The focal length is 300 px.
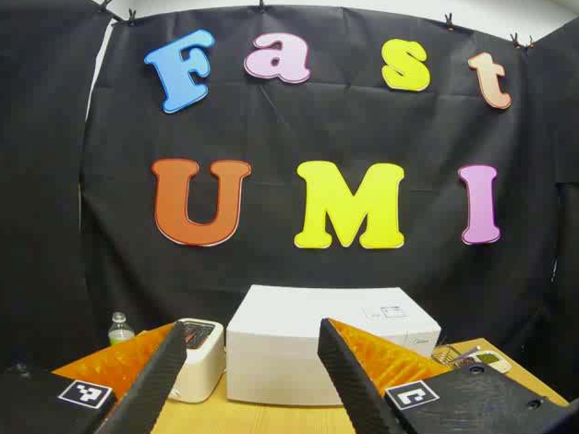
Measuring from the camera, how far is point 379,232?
87.0 centimetres

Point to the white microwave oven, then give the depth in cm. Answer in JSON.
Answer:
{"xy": [275, 359], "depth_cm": 47.5}

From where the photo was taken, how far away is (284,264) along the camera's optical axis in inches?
34.18

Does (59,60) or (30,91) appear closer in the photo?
(30,91)

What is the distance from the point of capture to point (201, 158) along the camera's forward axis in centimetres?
86.7

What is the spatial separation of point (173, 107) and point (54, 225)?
23.47 inches

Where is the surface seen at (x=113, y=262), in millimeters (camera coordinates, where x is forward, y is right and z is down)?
(855, -584, 188)

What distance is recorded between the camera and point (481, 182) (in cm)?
83.6

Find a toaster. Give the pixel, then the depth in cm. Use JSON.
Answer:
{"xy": [199, 355], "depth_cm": 49.2}

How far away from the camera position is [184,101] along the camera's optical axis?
0.862 metres

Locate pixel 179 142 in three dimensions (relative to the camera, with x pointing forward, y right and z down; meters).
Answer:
(0.864, -0.348, -0.266)

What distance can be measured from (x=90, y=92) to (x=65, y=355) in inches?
43.31

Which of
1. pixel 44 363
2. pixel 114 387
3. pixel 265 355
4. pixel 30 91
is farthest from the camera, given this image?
pixel 44 363

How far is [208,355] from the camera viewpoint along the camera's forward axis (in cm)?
50.9

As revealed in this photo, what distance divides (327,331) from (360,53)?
1.035 meters

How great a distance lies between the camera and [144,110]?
85.0 cm

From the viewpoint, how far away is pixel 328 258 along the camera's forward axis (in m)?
0.871

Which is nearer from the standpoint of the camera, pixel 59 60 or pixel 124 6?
pixel 59 60

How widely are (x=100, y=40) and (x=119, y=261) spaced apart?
950 mm
